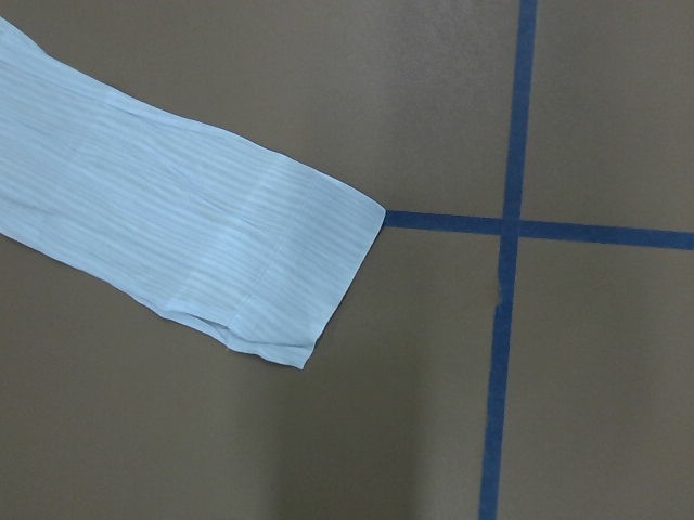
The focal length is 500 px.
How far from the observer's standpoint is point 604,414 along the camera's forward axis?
0.913 ft

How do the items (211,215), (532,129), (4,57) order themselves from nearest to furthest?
(532,129) < (211,215) < (4,57)

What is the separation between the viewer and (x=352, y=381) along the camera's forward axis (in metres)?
0.297

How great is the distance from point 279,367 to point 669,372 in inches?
8.70

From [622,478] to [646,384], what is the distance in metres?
0.053

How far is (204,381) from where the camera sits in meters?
0.309

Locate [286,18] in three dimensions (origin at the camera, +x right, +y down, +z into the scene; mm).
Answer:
(-39, -153, 321)

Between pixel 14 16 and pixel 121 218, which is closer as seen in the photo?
pixel 121 218

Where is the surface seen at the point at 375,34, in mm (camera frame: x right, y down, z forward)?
(17, -140, 312)

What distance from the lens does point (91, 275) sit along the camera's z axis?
1.064ft

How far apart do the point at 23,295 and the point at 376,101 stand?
26.2cm

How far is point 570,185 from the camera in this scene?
290mm

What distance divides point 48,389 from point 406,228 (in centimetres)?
25.0

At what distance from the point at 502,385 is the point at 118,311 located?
9.45 inches

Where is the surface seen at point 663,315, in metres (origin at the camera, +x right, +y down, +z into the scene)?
(0.175, 0.032, 0.278)

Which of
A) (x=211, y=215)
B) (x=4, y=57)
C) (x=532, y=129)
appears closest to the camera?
(x=532, y=129)

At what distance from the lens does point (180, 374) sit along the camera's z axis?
311mm

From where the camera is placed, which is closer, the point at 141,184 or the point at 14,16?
the point at 141,184

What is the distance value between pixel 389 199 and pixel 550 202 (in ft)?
0.305

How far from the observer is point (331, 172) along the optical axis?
1.012ft

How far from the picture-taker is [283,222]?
0.309m

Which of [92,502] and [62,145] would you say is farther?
[62,145]

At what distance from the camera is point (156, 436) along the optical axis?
30.9 cm
